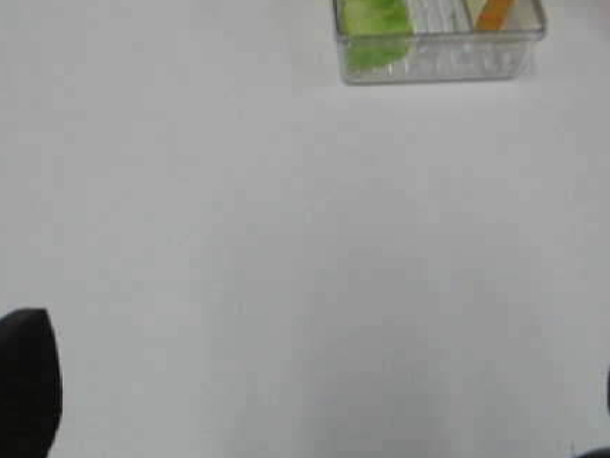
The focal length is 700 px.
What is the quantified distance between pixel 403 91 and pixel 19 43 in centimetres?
25.9

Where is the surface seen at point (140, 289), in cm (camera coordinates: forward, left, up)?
(38.5, 8.8, -3.2)

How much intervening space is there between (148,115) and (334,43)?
0.448ft

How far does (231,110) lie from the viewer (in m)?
0.447

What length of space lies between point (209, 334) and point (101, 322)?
57 millimetres

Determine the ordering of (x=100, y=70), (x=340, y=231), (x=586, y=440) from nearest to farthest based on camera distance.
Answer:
(x=586, y=440)
(x=340, y=231)
(x=100, y=70)

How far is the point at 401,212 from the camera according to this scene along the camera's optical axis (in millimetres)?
409

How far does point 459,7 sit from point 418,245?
0.666ft

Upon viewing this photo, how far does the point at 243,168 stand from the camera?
0.424 metres

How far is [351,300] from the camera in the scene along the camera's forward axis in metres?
0.381

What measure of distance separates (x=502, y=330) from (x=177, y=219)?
190 millimetres

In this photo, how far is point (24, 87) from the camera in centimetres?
45.5

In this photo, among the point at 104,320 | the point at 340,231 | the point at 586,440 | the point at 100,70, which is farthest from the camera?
the point at 100,70

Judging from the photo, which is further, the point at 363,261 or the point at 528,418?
the point at 363,261

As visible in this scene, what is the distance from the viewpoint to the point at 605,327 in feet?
1.227

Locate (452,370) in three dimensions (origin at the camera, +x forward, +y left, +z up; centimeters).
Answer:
(36.3, -7.5, -7.2)

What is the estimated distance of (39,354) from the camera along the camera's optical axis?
11.6cm

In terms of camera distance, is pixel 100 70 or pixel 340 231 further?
pixel 100 70

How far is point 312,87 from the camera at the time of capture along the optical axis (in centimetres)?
45.7

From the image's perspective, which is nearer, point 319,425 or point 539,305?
point 319,425

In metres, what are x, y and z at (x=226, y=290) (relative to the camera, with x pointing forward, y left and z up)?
(0.384, 0.042, -0.033)

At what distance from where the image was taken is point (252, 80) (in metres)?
0.460
